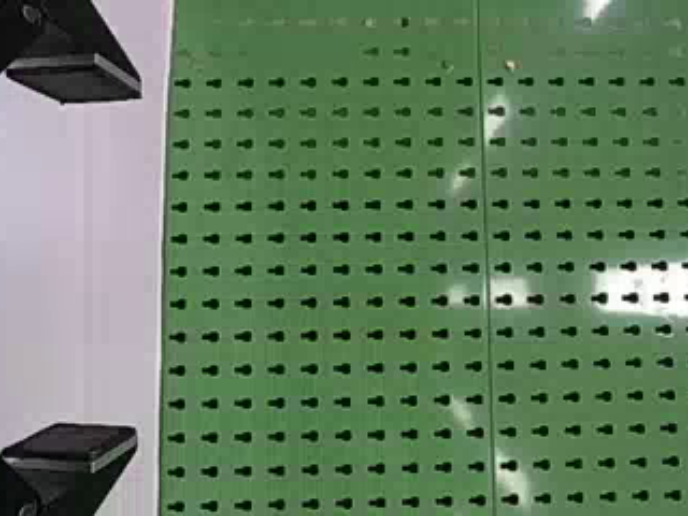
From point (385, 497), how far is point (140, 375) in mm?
408

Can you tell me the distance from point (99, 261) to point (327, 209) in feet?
1.143

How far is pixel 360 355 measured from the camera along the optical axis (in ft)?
2.332

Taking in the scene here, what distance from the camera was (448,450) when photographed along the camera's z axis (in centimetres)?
69.2

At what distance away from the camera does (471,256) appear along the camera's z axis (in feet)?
2.388

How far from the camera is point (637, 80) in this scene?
0.760m

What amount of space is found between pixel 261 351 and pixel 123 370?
0.659 ft

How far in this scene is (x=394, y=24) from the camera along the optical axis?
0.776 meters

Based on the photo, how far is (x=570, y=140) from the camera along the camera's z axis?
74.9cm

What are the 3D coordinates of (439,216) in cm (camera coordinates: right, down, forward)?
(15.3, -6.7, 73.6)

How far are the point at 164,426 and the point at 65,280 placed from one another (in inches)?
10.15

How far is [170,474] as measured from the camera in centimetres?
69.5

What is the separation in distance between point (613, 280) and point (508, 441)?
30.4 centimetres

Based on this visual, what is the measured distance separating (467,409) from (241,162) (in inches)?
20.59

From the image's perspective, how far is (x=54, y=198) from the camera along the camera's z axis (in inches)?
26.73

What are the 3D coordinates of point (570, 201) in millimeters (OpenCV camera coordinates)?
(367, -92, 737)

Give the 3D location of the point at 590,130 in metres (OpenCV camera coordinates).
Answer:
(0.407, -0.211, 0.751)

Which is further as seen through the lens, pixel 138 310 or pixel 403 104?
pixel 403 104

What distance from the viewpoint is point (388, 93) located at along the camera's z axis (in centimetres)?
76.1

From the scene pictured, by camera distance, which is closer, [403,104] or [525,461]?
[525,461]
